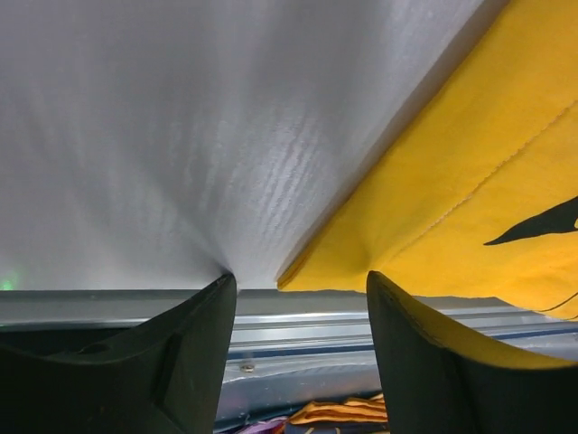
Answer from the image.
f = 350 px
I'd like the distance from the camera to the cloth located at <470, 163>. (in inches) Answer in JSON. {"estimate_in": 3.9}
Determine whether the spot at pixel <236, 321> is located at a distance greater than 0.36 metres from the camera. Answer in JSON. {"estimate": false}
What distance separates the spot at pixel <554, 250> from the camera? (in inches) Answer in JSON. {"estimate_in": 6.1}
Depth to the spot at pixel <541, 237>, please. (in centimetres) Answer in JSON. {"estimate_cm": 14.4}
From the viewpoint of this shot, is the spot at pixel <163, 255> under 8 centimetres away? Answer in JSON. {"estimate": false}
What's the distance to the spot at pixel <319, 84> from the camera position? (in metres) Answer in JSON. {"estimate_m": 0.072}
